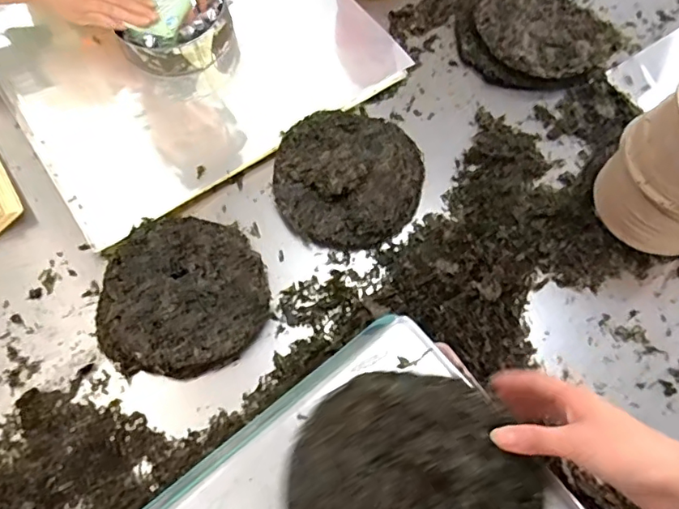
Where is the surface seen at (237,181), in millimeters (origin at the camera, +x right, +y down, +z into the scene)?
(-142, -102, 727)

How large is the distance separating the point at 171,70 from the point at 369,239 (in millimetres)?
383

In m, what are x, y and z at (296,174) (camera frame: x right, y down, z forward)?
(-0.056, -0.105, 0.693)

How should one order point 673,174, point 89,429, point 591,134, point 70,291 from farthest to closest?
point 591,134 > point 70,291 > point 89,429 > point 673,174

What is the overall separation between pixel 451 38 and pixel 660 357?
0.53m

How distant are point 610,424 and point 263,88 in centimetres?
88.9

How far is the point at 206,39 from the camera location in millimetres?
743

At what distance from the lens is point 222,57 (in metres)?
0.79

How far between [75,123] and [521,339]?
69.8 centimetres

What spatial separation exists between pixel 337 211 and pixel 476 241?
0.598ft

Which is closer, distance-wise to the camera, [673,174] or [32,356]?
[673,174]

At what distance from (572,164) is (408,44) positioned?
1.000 ft

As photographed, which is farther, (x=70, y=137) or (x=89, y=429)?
(x=70, y=137)

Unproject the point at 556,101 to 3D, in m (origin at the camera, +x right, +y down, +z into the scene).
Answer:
(0.315, -0.222, 0.761)

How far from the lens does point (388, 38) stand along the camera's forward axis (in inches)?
31.55

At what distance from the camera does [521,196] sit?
700mm

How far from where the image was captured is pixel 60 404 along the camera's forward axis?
60.8cm

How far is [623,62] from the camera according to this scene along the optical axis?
77.8 cm

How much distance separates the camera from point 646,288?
0.66 meters

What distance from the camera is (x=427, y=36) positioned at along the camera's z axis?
0.81 meters

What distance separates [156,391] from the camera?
0.62 m

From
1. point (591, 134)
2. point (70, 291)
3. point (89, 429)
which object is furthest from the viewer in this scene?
point (591, 134)

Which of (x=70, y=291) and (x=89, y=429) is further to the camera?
(x=70, y=291)
